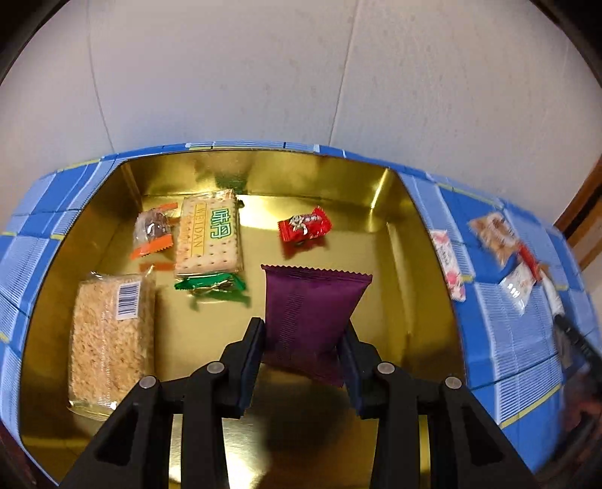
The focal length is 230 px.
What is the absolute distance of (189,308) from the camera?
5.96 inches

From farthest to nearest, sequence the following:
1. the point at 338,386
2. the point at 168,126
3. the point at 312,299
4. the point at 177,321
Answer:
the point at 168,126 > the point at 177,321 > the point at 338,386 > the point at 312,299

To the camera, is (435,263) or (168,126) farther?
(168,126)

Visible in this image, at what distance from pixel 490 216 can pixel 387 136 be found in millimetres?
189

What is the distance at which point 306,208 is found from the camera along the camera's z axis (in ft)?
0.706

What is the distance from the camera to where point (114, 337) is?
106mm

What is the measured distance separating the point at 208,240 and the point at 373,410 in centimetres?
14.8

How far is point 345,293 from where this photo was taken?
93mm

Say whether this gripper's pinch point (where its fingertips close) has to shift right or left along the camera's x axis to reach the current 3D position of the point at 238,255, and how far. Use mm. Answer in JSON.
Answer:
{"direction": "left", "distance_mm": 42}

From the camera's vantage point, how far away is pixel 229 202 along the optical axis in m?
0.184

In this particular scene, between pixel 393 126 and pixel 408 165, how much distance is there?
76mm

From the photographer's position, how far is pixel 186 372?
0.126 meters

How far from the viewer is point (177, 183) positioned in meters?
0.200

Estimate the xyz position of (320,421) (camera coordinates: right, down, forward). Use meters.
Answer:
(0.013, 0.099, 0.119)

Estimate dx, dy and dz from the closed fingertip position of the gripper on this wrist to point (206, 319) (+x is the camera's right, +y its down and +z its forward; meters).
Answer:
(-0.065, 0.005, 0.018)

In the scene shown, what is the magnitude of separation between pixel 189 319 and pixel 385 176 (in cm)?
20.0

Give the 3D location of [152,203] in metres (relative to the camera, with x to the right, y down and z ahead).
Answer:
(-0.155, -0.062, 0.203)

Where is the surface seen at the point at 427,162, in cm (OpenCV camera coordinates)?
(21.4, -16.7, 31.8)

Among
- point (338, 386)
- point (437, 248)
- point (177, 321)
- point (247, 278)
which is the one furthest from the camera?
point (437, 248)

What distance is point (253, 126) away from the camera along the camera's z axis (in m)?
0.287

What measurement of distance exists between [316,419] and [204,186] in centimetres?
22.0

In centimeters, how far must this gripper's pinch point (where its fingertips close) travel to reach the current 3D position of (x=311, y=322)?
3.4

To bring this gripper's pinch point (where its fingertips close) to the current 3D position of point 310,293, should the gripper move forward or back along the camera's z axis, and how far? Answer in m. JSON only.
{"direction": "back", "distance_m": 0.036}

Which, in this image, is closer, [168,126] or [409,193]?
[409,193]

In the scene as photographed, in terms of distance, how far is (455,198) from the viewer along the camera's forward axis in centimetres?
26.8

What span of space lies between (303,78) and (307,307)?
0.944ft

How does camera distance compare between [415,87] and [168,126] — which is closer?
[415,87]
